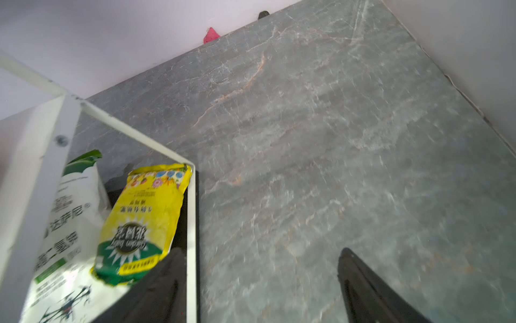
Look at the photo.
Question: In the left-right direction, how far is the crinkled yellow bag located at <140, 225> from the fingers, in meters? A rough figure will do.
Answer: 0.15 m to the left

Question: remaining end effector advance to the crinkled yellow bag located at <140, 225>, in meters? A rough figure will do.
Answer: 0.10 m

